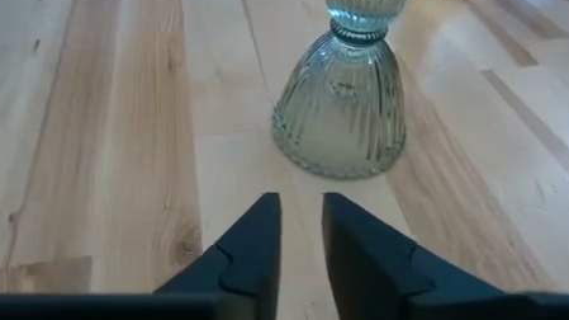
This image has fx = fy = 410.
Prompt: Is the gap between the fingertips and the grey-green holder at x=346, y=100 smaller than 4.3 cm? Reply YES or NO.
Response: NO

